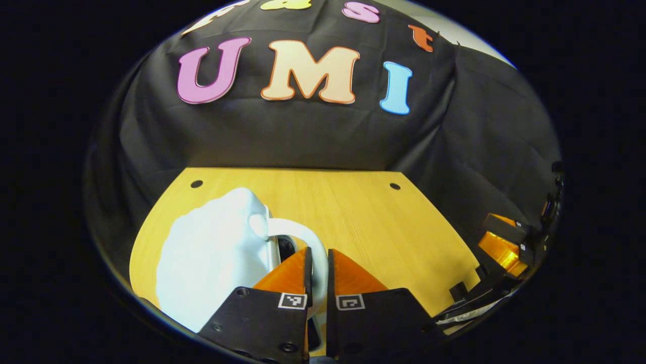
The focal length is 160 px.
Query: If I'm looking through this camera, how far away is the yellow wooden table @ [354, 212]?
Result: 50 centimeters
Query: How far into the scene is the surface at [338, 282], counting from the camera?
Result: 8 centimeters
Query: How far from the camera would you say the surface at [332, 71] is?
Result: 44 centimeters
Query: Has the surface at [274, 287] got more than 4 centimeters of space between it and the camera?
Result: yes
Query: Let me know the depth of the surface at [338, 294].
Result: 7 centimeters
